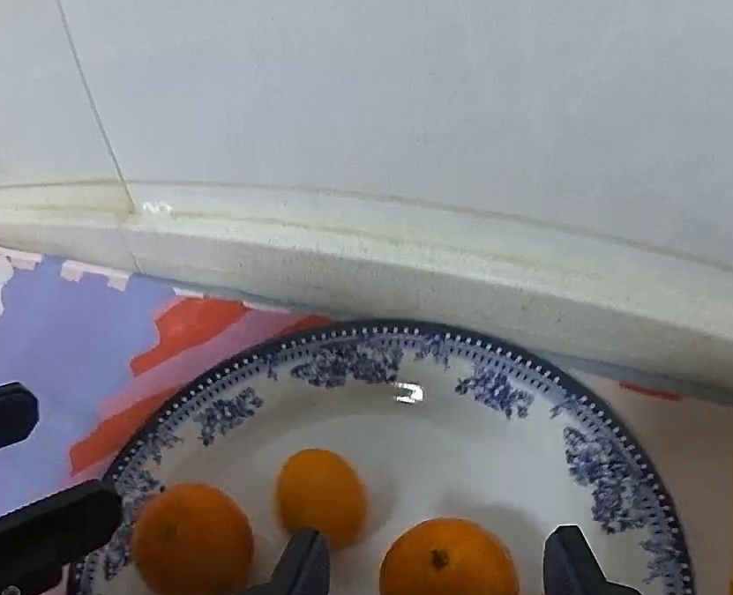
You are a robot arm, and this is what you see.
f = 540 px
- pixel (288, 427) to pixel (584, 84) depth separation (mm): 59
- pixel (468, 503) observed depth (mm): 176
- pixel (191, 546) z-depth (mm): 149
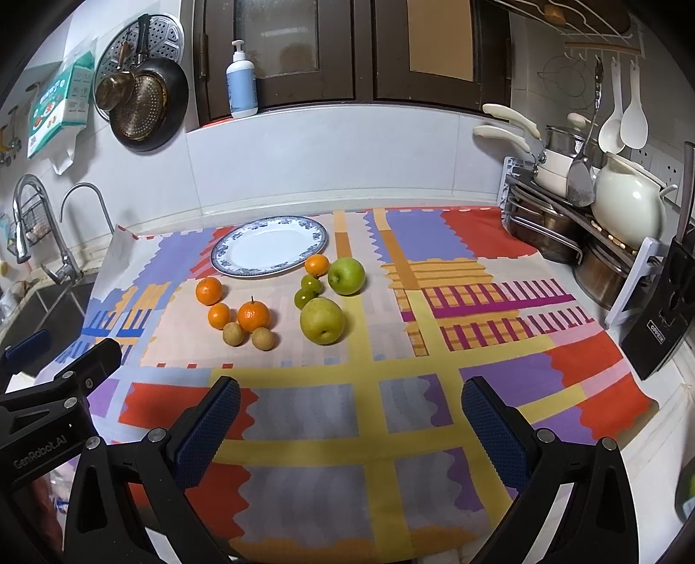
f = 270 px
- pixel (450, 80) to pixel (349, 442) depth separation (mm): 228
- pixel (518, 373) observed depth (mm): 252
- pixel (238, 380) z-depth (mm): 258
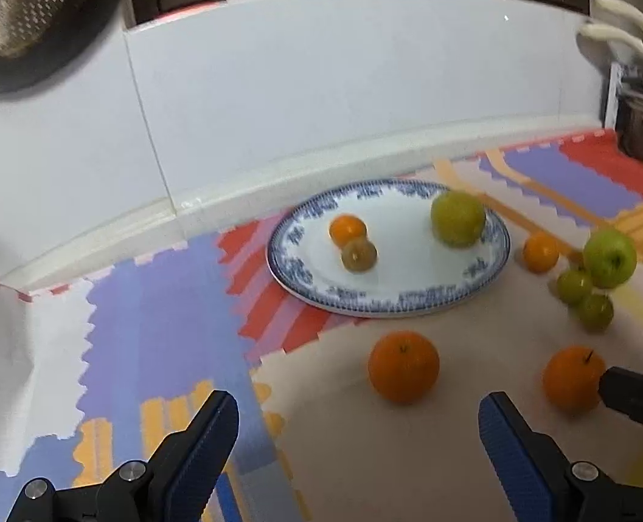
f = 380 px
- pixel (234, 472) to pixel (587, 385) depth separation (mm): 28
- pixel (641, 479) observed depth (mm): 120
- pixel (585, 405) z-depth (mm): 155
